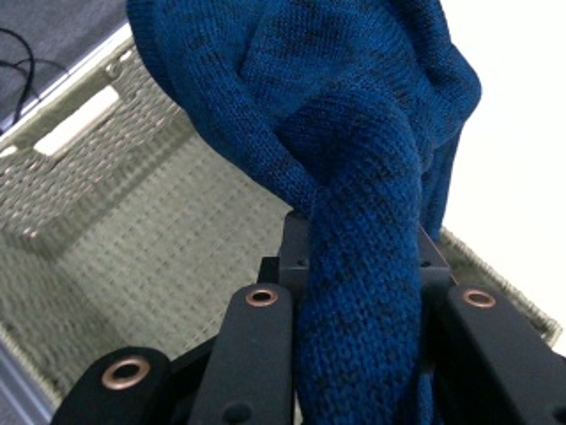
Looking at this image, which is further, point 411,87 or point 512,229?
point 512,229

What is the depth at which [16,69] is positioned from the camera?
1.288m

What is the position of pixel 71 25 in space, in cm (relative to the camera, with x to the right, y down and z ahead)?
(-69.0, -61.3, 130.9)

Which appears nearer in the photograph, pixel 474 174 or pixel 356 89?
pixel 356 89

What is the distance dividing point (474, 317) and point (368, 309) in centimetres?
1.9

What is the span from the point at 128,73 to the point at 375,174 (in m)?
0.320

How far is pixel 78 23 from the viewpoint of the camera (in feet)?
4.288

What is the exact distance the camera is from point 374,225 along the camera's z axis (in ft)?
0.258

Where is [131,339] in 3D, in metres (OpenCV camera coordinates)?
(-0.142, 0.120, 0.374)

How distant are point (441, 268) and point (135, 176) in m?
0.384

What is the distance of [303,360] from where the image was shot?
0.227ft

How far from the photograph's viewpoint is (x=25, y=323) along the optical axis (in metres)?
0.292

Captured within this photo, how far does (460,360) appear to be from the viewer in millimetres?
62

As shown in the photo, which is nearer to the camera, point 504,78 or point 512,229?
point 512,229

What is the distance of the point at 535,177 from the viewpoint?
1.218 feet

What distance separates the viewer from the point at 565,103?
1.265 feet

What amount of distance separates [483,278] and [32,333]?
0.323m

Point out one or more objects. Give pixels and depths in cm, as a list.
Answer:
- knitted garment [354,293]: 7.2 cm
- basket [114,239]: 39.9 cm
